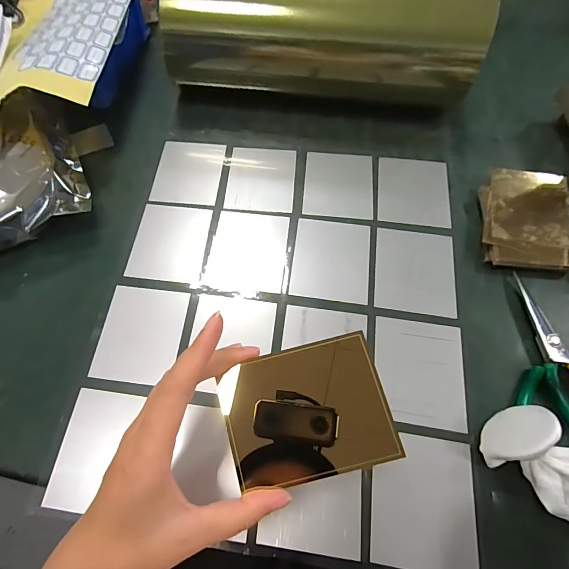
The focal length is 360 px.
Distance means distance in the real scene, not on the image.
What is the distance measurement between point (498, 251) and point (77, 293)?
0.432 m

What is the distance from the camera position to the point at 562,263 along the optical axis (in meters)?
0.398

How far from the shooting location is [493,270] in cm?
40.3

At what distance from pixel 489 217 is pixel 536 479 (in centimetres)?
25.6

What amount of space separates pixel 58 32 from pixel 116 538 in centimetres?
53.4

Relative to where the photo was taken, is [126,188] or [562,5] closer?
[126,188]

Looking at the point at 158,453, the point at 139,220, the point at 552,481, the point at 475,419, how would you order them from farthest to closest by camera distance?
the point at 139,220 > the point at 475,419 > the point at 552,481 > the point at 158,453

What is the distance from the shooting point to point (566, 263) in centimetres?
39.8

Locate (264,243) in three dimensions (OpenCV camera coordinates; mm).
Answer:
(-25, -43, 411)

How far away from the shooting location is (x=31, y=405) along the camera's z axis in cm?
29.6

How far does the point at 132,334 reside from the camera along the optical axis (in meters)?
0.358

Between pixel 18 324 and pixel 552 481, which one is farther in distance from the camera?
pixel 18 324

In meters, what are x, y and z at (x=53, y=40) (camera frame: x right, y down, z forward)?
(-0.270, -0.280, 0.421)

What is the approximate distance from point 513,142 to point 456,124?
68 mm

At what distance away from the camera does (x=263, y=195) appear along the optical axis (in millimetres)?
435

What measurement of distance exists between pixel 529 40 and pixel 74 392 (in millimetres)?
771

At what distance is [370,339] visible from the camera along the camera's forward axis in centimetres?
35.8

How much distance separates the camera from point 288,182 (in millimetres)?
447

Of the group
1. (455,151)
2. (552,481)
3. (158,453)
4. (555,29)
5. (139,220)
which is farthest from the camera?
(555,29)

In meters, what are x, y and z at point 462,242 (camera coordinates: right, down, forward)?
(0.185, -0.042, 0.417)

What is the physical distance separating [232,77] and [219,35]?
0.066m

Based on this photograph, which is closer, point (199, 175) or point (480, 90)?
point (199, 175)

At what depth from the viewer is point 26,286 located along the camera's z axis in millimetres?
353
